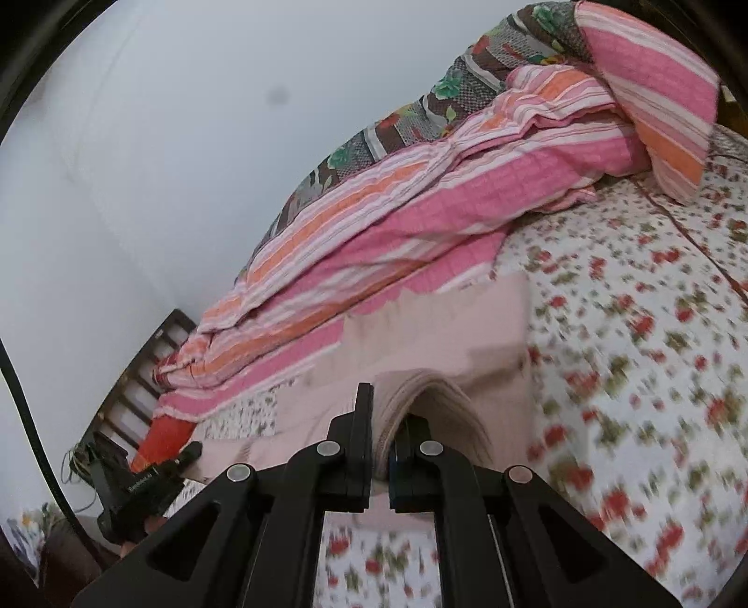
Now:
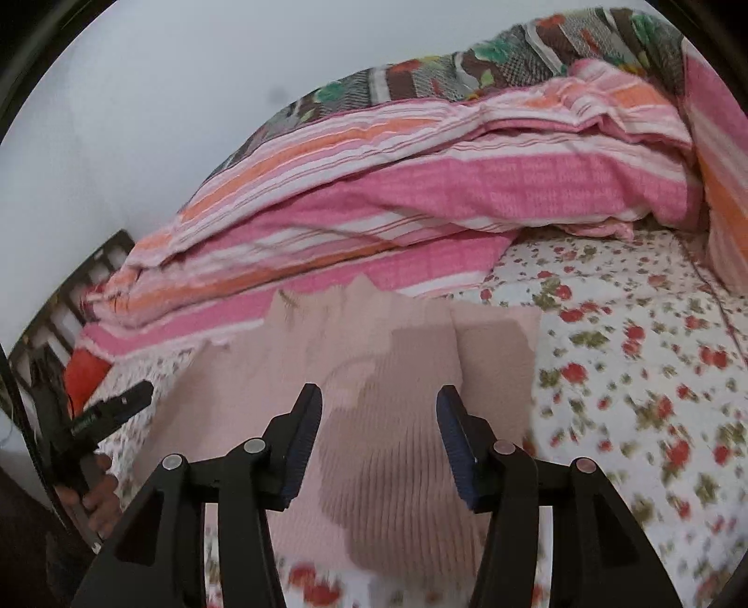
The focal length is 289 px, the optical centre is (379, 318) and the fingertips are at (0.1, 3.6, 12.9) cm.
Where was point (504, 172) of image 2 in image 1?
[480, 186]
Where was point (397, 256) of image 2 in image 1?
[427, 269]
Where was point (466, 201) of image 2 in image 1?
[460, 216]
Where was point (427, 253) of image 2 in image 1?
[447, 260]
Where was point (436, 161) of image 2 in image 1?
[432, 194]
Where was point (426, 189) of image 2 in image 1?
[431, 215]
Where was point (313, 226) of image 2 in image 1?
[361, 263]
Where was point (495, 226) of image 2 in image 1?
[487, 227]
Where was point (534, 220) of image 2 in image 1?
[512, 213]
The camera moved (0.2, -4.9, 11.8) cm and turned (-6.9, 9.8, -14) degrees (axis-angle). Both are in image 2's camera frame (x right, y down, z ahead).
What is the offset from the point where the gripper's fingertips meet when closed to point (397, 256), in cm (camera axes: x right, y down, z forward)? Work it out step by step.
In image 1: (427, 269)
Lens distortion: small
Corrected for the turn = (427, 269) rotated by (6.9, -9.8, 14) degrees = (393, 241)
Parallax in y = 241 - 256 = -15 px
Pixels from centre = 241 - 318 = -77 px
Depth = (focal length · move down - pixels from centre · move ahead) / parallax = (289 · (-4.9) - (-77) · 11.8) / (-15) = (-1416.1 - (-908.6)) / (-15) = -507.5 / (-15) = 33.8 cm
Right of the camera ≈ 2.1 cm
Down from the camera ≈ -7.4 cm
From the fingertips = (right, down, depth) - fingertips = (2.1, -7.4, 33.8) - (0.1, 3.6, 12.9) = (2.0, -11.0, 20.9) cm
Would the fingertips close on that exact spot? no
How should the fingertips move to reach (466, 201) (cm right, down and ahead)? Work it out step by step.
In image 1: (460, 216)
Lens distortion: too large to triangulate
Estimated depth ≈ 27.0 cm
Right of the camera ≈ 8.9 cm
Down from the camera ≈ -12.1 cm
From the fingertips = (right, down, depth) - fingertips = (8.9, -12.1, 27.0) - (0.1, 3.6, 12.9) = (8.8, -15.7, 14.1) cm
Would the fingertips close on that exact spot? no
